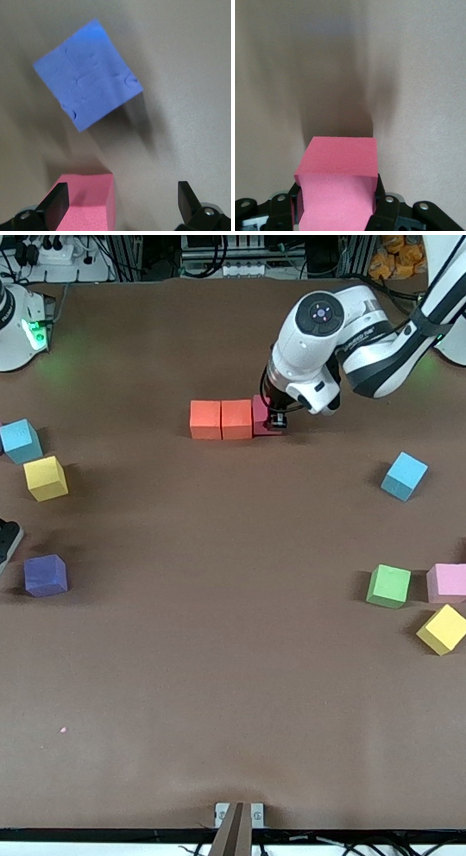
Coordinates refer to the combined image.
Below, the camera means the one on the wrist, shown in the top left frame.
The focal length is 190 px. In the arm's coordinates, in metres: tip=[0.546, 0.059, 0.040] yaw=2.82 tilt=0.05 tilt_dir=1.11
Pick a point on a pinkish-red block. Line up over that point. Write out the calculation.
Pinkish-red block: pixel (89, 201)
Going straight down, the gripper lands at: (126, 162)
Gap right in the image ≈ -0.029 m
Gap up in the image ≈ -0.013 m
Image right, in the arm's axes = (cos(yaw), sin(yaw)) = (cos(2.82), sin(2.82)) = (-0.949, 0.316)
Image up, in the arm's axes = (-sin(yaw), cos(yaw)) = (-0.316, -0.949)
Move = gap right · image right + gap up · image up = -0.029 · (-0.949, 0.316) + (-0.013) · (-0.316, -0.949) = (0.032, 0.003) m
Goal = tip + move = (0.546, 0.059) + (0.032, 0.003) = (0.578, 0.062) m
Distance to move = √(0.032² + 0.003²) = 0.032 m
Already lined up (within 0.02 m)? 0.032 ≥ 0.02, so no
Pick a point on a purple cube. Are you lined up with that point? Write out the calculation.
Purple cube: pixel (87, 81)
Going straight down, the gripper lands at: (126, 162)
Gap right in the image ≈ -0.024 m
Gap up in the image ≈ 0.089 m
Image right, in the arm's axes = (cos(yaw), sin(yaw)) = (cos(2.82), sin(2.82)) = (-0.949, 0.316)
Image up, in the arm's axes = (-sin(yaw), cos(yaw)) = (-0.316, -0.949)
Move = gap right · image right + gap up · image up = -0.024 · (-0.949, 0.316) + 0.089 · (-0.316, -0.949) = (-0.005, -0.092) m
Goal = tip + move = (0.546, 0.059) + (-0.005, -0.092) = (0.541, -0.033) m
Distance to move = √((-0.005)² + (-0.092)²) = 0.092 m
Lined up (within 0.02 m)? 0.092 ≥ 0.02, so no
